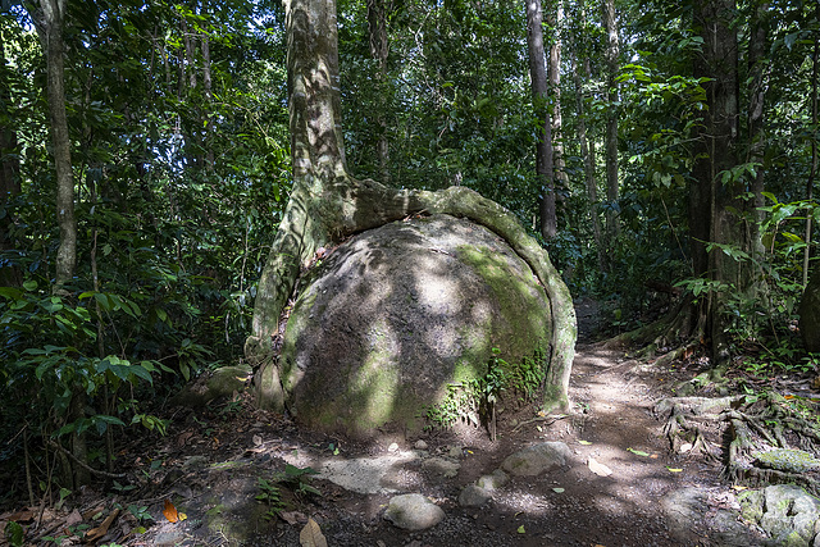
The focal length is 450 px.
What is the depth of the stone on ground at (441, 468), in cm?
333.8
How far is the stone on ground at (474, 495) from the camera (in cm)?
296.7
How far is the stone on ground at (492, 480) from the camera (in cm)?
314.3
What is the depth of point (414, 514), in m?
2.79
